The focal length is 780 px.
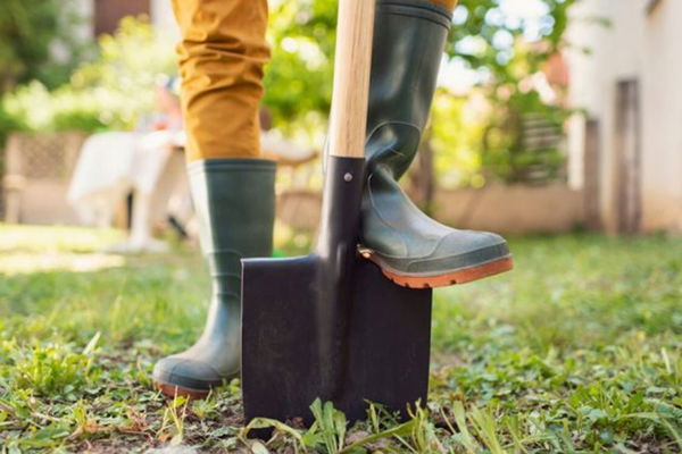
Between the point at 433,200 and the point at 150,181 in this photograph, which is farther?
the point at 433,200

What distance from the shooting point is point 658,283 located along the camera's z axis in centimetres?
290

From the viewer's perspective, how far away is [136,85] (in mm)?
8523

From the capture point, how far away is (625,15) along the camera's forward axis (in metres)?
6.98

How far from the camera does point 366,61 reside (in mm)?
1079

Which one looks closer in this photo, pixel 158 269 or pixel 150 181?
pixel 158 269

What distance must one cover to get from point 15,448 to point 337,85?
631 mm

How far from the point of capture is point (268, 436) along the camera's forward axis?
1.08m

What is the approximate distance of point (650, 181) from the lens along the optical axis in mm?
6254

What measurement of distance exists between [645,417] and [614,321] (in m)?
1.16

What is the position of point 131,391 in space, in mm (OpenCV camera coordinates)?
(-337, 264, 1248)

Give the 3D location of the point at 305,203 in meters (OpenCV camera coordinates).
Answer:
(-0.33, -0.22, 7.20)

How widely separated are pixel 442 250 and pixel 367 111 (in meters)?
0.25

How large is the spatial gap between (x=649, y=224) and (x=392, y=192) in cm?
564

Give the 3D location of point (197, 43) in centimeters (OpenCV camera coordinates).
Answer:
(-25, -31, 133)

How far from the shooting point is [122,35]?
10.0 m

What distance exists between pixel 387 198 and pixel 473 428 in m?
0.35

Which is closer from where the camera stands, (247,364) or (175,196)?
(247,364)

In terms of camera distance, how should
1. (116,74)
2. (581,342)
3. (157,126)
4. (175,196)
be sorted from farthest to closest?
(116,74), (175,196), (157,126), (581,342)

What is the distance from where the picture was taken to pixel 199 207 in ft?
4.63

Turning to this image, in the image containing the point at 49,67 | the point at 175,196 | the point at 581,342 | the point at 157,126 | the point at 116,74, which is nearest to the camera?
the point at 581,342

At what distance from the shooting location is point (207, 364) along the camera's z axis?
1.27 metres

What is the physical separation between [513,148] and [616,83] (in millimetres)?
1230
